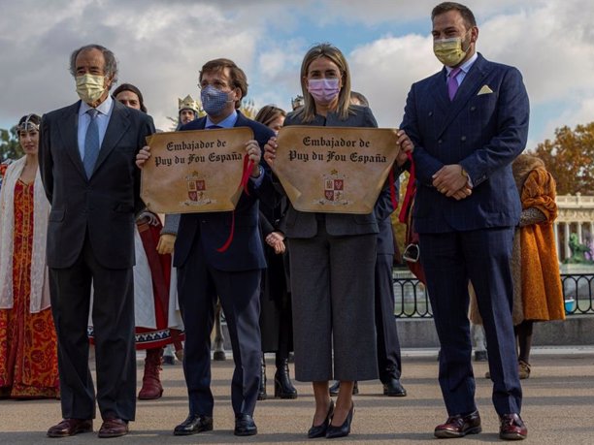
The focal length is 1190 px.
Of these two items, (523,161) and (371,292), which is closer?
(371,292)

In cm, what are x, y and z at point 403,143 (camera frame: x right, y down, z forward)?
(59, -44, 662)

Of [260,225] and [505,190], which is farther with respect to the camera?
[260,225]

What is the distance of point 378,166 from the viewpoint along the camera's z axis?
6.73 meters

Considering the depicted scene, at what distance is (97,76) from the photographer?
703 cm

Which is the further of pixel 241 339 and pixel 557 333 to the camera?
pixel 557 333

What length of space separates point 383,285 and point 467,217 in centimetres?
271

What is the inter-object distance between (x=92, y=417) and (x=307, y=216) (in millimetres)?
1801

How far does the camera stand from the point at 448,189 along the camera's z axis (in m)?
6.40

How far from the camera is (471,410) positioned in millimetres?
6570

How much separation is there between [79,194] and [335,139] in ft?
5.06

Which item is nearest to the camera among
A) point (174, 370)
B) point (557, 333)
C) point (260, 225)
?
point (260, 225)

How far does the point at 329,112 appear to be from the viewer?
6.83m

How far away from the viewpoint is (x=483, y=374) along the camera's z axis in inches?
424

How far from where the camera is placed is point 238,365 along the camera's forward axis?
698cm

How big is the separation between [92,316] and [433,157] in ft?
7.44

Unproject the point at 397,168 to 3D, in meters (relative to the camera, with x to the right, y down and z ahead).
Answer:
(0.58, -0.31, 6.81)

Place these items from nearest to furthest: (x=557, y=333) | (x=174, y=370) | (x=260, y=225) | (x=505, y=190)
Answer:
(x=505, y=190)
(x=260, y=225)
(x=174, y=370)
(x=557, y=333)

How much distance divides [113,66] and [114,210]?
908 millimetres

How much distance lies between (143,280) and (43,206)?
3.33 ft

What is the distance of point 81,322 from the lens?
23.2 ft

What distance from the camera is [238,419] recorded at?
6.80 meters

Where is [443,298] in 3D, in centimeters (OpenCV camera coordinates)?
(82, 43, 670)
